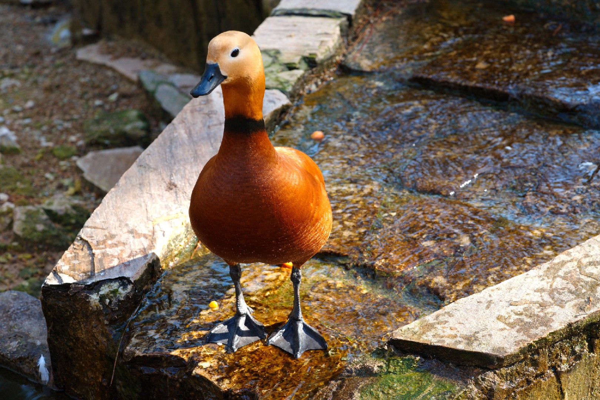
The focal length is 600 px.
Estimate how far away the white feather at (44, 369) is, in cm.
289.6
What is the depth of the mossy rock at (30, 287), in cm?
382.0
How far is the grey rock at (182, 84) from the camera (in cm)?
641.4
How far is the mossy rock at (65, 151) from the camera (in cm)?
559.4
